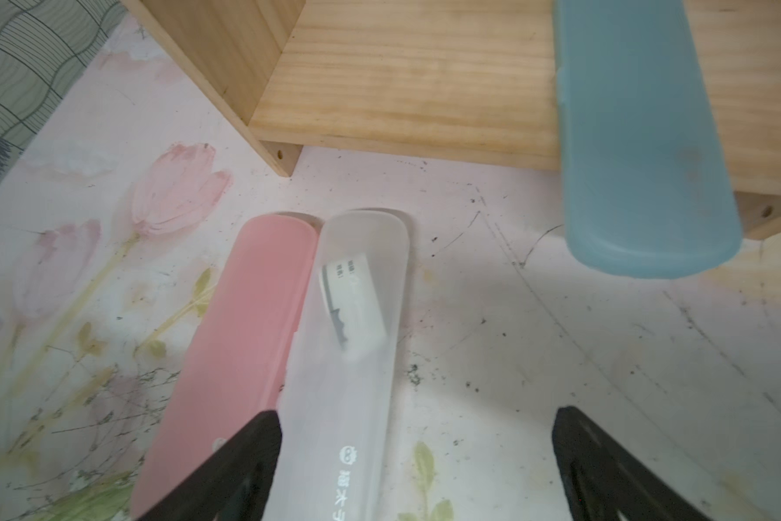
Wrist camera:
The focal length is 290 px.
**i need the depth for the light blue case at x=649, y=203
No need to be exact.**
roughly 147 millimeters

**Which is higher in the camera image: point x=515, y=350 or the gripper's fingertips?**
point x=515, y=350

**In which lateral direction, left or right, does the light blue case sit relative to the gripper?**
right

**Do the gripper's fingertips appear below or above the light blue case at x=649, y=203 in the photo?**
below

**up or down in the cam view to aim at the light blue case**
up

